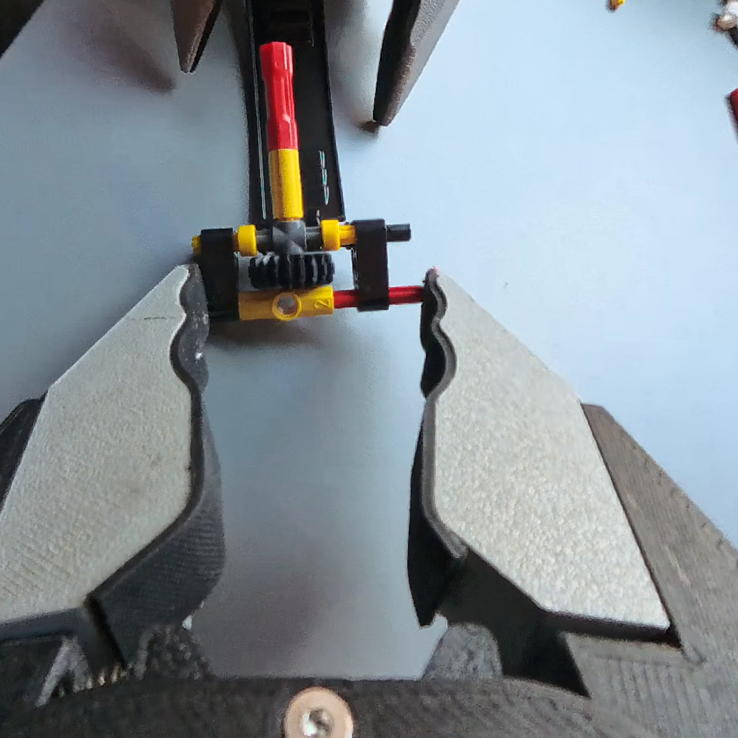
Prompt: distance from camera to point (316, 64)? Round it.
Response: From the viewpoint of this photo, point (316, 64) is 17 cm away.

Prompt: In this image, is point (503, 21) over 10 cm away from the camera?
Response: Yes

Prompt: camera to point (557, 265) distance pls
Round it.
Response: From the lens, point (557, 265) is about 20 cm away.

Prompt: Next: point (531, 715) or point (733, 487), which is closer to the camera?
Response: Of point (531, 715) and point (733, 487), the shallower in depth is point (531, 715).

